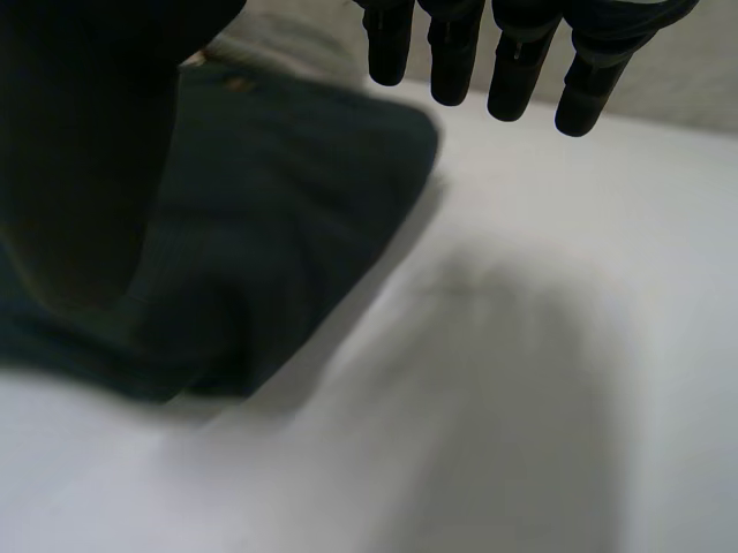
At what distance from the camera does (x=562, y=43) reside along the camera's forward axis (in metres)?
0.58

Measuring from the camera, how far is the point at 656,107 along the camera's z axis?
1.820ft

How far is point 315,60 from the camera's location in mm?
530

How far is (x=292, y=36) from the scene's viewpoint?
54.7 centimetres

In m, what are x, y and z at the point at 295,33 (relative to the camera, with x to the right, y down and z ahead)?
(-0.084, -0.292, 0.551)

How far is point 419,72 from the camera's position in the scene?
0.71m

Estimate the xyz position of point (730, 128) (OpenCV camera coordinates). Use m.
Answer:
(0.425, -0.168, 0.524)

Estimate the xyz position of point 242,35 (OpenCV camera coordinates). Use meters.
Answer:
(-0.140, -0.272, 0.515)

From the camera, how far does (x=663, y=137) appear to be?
1.511ft

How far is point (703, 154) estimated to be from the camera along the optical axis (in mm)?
418

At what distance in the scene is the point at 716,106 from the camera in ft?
1.71

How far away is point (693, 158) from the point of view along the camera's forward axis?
1.333ft
